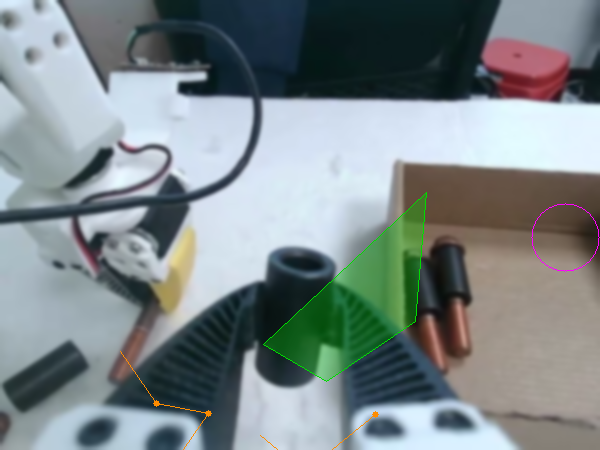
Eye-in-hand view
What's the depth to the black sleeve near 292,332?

It's 128 millimetres away.

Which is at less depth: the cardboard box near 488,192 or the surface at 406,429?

Going with the surface at 406,429.

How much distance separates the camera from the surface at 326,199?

Depth: 339 millimetres.

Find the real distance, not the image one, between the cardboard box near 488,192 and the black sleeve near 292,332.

I'd say 212 millimetres.

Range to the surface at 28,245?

I'd estimate 309 millimetres.

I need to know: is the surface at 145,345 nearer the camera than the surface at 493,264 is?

yes

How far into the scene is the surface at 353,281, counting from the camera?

The depth is 276 millimetres.

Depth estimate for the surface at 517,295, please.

The surface at 517,295 sits about 265 millimetres away.

